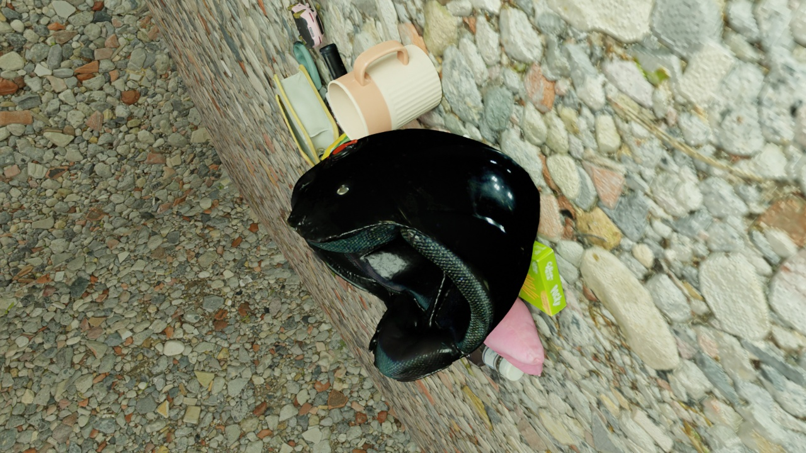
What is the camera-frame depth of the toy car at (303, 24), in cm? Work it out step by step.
Opposite edges: (298, 2), (319, 48)
Real span across the line of sight ≈ 7.6 cm
Span in the image = sqrt((319 - 298)^2 + (48 - 2)^2) = 51 px
Focal length ≈ 580 px
Depth = focal length * real span / span in the image = 580 * 7.6 / 51 = 86.4 cm
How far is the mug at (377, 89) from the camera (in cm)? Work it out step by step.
Opposite edges: (335, 119), (432, 61)
Real span across the line of sight ≈ 12.7 cm
Span in the image = sqrt((432 - 335)^2 + (119 - 61)^2) = 113 px
Depth = focal length * real span / span in the image = 580 * 12.7 / 113 = 65.2 cm
